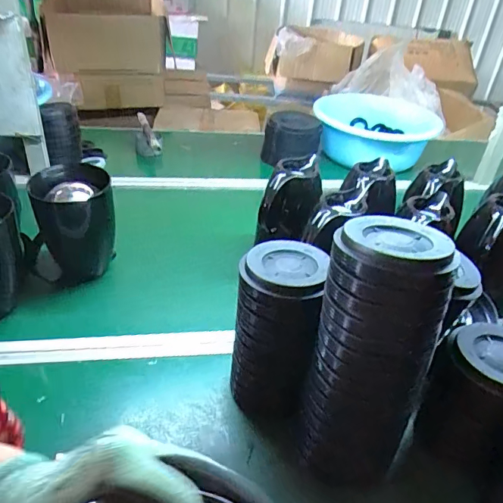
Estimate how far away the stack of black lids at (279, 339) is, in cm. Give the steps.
Edges: (288, 240), (256, 417)
Physical span ~ 24.4 cm
Span in pixels = sqrt((288 - 256)**2 + (417 - 240)**2) = 180 px
Focal length ~ 450 px
Depth = focal length * physical span / span in pixels = 450 * 24.4 / 180 = 61.0 cm
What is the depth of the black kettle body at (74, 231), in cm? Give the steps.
Edges: (69, 164), (69, 285)
Physical span ~ 21.2 cm
Span in pixels = 285 - 164 = 121 px
Depth = focal length * physical span / span in pixels = 450 * 21.2 / 121 = 78.8 cm
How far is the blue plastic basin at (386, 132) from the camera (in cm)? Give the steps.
Edges: (312, 112), (444, 126)
Physical span ~ 40.3 cm
Span in pixels = sqrt((444 - 312)**2 + (126 - 112)**2) = 133 px
Depth = focal length * physical span / span in pixels = 450 * 40.3 / 133 = 136.4 cm
